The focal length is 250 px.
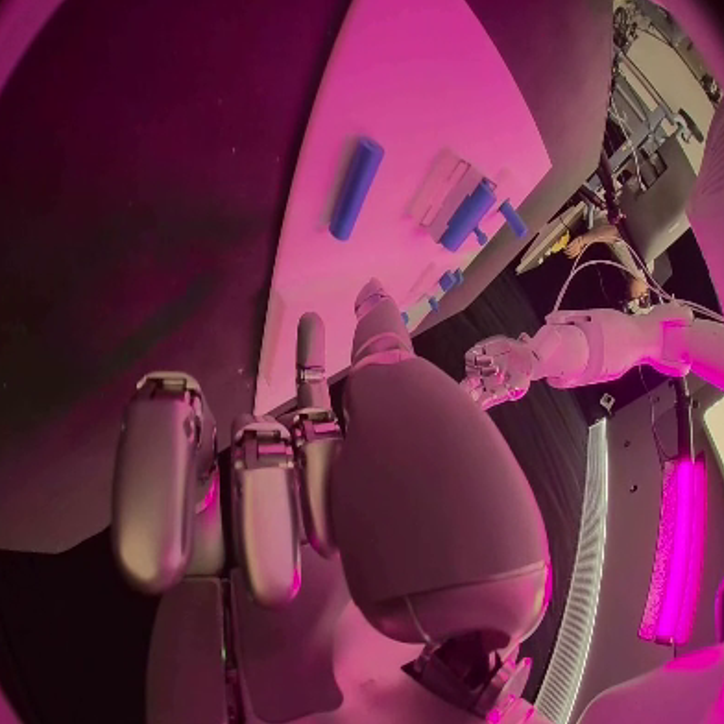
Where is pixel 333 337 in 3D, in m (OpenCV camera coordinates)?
(-0.035, -0.024, 0.300)

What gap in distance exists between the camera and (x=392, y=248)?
22.4 centimetres

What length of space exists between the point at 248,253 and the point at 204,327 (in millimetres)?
53

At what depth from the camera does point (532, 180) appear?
0.279 m

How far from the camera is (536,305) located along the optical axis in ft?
7.796

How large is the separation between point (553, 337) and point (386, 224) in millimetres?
346

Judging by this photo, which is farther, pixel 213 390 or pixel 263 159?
pixel 213 390

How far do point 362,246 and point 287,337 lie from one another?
9.6cm

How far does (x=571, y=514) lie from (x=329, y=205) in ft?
8.446

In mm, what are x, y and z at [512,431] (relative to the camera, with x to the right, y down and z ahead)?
(1019, 356, 1472)

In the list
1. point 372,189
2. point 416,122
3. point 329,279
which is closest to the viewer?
point 416,122

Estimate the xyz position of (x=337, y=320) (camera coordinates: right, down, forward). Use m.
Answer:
(-0.027, -0.037, 0.271)

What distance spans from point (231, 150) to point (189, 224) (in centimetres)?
3.3

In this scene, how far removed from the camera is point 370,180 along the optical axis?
0.118 m

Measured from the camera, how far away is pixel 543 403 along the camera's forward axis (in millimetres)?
1813

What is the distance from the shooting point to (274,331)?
206mm

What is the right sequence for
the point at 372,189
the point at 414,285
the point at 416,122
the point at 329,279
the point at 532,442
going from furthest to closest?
the point at 532,442
the point at 414,285
the point at 329,279
the point at 372,189
the point at 416,122

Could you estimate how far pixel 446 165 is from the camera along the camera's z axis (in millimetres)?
158

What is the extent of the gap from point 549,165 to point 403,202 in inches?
11.64

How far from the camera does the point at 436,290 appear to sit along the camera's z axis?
1.363 ft

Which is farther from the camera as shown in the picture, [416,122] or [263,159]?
[416,122]

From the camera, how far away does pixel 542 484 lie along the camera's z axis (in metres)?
1.456

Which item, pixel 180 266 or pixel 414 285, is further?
pixel 414 285
